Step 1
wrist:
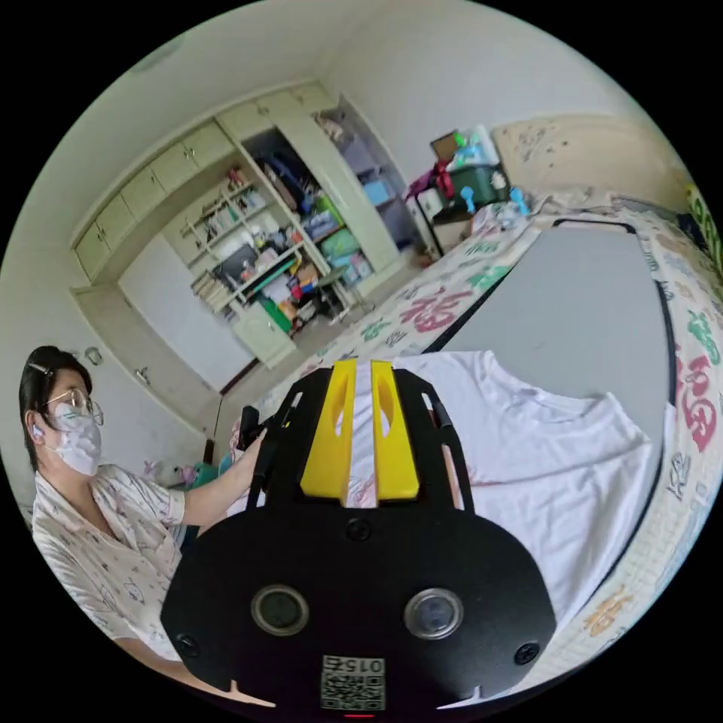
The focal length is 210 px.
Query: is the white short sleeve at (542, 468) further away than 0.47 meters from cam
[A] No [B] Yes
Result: A
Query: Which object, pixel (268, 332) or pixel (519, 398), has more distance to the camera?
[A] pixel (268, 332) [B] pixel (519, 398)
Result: A
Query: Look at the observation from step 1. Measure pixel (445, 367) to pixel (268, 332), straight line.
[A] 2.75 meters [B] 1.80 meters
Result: A
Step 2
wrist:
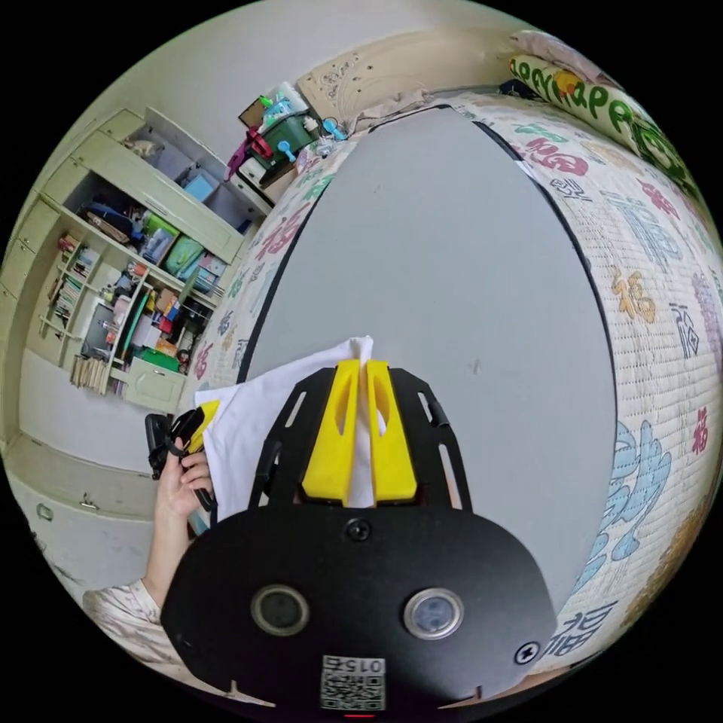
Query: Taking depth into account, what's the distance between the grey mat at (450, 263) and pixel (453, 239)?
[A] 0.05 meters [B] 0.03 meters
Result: A
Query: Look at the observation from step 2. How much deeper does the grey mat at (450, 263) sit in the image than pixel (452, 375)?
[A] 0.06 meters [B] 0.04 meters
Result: B
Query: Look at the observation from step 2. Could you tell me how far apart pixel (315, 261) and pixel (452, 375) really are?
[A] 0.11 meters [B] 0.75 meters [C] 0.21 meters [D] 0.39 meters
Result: D
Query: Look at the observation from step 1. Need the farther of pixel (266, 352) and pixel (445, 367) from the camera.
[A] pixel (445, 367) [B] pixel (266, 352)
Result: B
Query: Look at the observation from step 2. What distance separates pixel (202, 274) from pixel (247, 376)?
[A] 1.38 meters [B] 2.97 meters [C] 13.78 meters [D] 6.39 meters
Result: B
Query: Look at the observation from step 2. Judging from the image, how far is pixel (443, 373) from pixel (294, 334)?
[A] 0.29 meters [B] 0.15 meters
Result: A
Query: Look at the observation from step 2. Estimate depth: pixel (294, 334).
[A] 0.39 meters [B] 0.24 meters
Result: A
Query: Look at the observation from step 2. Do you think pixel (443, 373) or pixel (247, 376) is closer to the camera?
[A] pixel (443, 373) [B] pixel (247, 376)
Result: A
